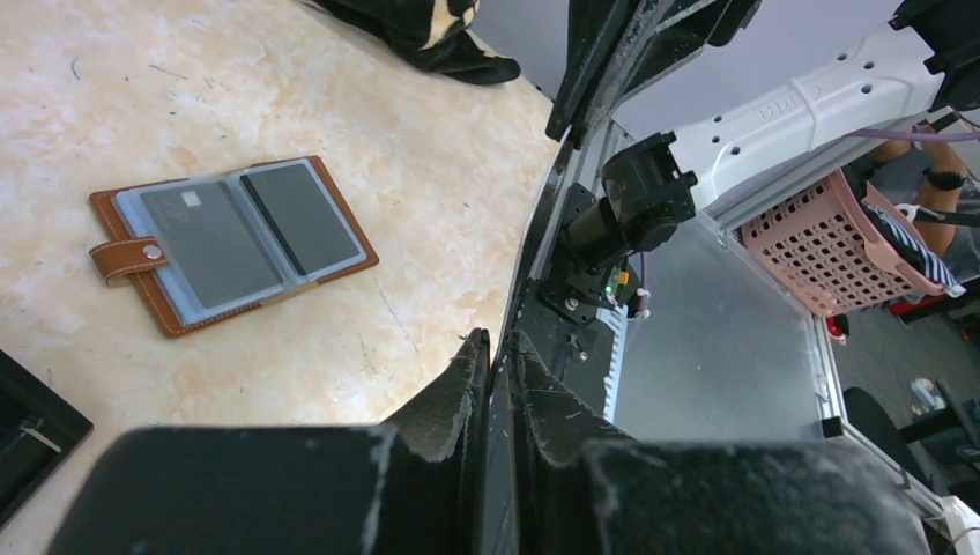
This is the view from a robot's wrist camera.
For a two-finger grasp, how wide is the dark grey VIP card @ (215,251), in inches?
Around 2.0 in.

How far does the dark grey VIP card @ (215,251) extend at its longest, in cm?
Around 8.6 cm.

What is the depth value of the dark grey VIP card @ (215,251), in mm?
Around 316 mm.

